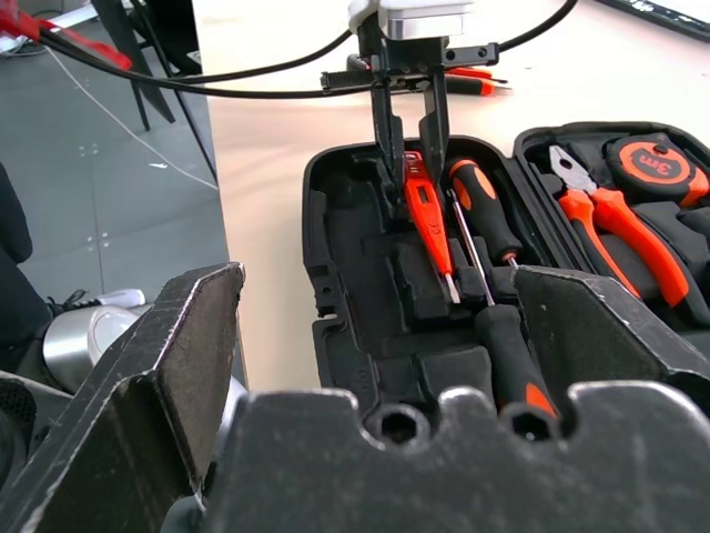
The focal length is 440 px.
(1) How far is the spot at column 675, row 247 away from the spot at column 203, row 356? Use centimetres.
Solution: 28.4cm
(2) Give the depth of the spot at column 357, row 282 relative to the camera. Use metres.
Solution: 0.263m
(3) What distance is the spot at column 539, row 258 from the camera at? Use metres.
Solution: 0.254m
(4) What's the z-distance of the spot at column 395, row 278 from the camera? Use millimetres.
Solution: 261mm
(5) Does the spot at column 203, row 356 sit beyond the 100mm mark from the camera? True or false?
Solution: False
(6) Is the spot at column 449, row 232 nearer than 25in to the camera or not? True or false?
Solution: True
